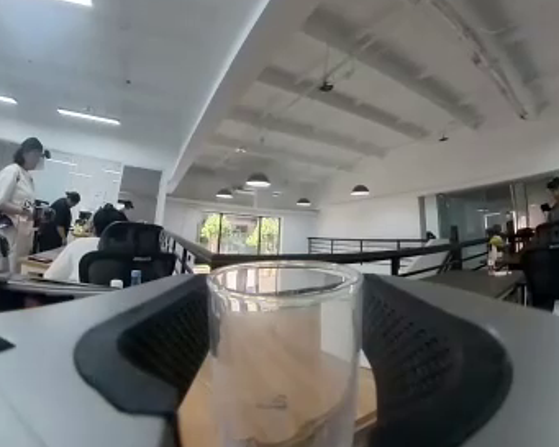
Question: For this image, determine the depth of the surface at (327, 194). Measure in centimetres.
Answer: Close to 768.2 centimetres.

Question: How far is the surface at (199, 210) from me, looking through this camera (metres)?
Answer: It's about 6.614 metres away.

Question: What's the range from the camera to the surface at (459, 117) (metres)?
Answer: About 3.976 metres from the camera.

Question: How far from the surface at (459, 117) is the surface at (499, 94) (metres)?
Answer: Roughly 0.899 metres in a straight line.

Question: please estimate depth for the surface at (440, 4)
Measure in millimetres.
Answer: 1558 millimetres, roughly.

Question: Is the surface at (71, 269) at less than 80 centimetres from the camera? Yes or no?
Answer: no

